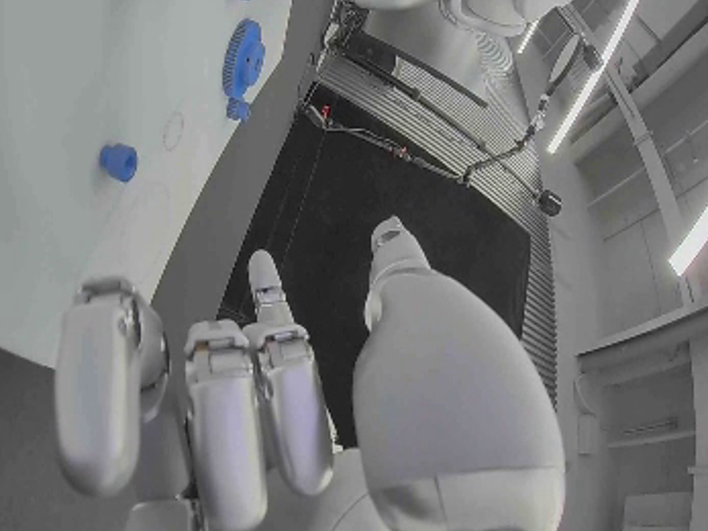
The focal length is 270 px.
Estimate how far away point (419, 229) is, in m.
1.08
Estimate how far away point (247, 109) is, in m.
0.24
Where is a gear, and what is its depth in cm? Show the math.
Position in the image: (243, 58)
Endpoints: (235, 96), (253, 20)
Apparent size = √((253 − 235)² + (96 − 20)²) = 78 px
Actual size ≈ 5.9 cm
Distance = focal length × actual size ÷ apparent size = 270 × 5.9 ÷ 78 = 20.4 cm
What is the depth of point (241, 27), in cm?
18.6
